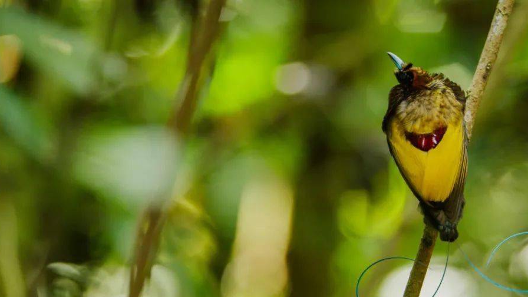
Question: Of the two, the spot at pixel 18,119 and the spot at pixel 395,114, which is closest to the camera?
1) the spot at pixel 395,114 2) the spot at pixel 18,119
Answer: 1) the spot at pixel 395,114

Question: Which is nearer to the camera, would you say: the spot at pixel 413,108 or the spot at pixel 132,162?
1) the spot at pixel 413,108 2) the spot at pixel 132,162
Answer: 1) the spot at pixel 413,108

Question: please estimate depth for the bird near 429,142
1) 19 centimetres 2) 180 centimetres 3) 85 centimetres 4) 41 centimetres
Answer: 3) 85 centimetres

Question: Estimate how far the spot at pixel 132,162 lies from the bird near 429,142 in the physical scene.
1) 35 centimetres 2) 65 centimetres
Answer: 1) 35 centimetres

